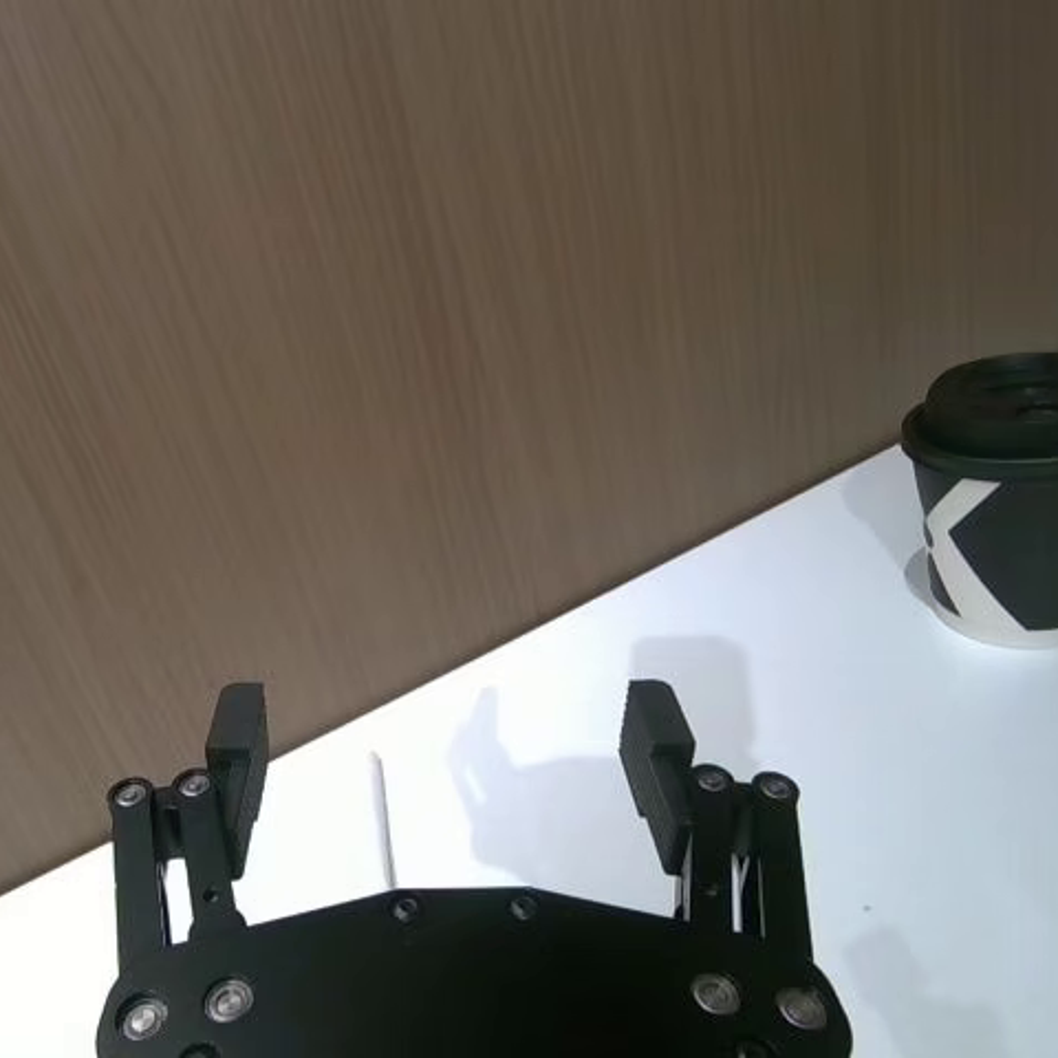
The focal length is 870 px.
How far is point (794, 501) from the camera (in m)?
0.54
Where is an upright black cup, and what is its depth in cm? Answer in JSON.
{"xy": [1015, 532], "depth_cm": 34.4}
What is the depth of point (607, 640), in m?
0.46
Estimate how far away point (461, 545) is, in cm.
45.1
